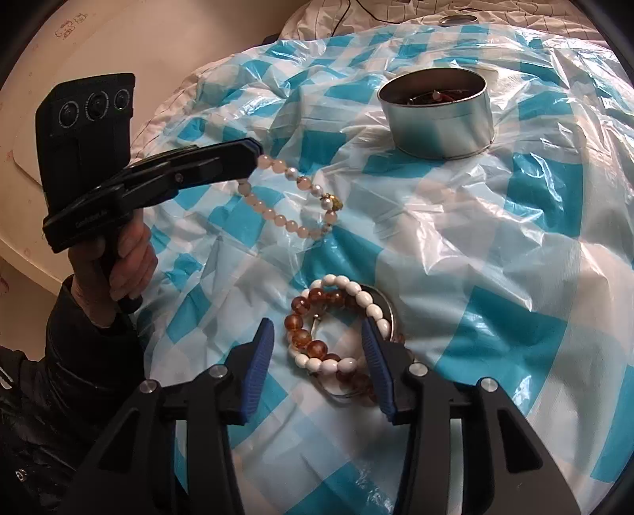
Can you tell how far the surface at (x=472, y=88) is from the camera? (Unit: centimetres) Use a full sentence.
From where the picture was taken, the surface at (x=472, y=88) is about 13.3 centimetres away.
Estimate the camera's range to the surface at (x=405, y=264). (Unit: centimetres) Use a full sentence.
The camera sees the surface at (x=405, y=264) at a depth of 12.2 centimetres.
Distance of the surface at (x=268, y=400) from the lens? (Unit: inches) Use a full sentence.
The surface at (x=268, y=400) is at a depth of 5.2 inches.
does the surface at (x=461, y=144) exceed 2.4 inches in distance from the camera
Yes
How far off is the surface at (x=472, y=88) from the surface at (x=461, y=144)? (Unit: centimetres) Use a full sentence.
The surface at (x=472, y=88) lies at a distance from the surface at (x=461, y=144) of about 6.5 centimetres.
